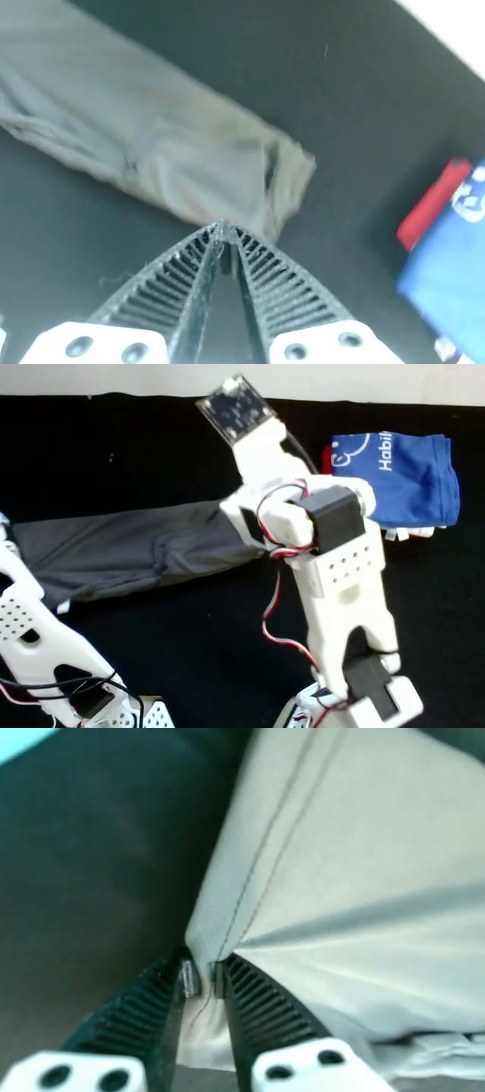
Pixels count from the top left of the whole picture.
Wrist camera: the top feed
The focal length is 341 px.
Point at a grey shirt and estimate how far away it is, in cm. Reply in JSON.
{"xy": [167, 152], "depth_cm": 32.6}
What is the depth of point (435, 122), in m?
0.382
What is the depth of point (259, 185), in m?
0.334
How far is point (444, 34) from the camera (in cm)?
40.6
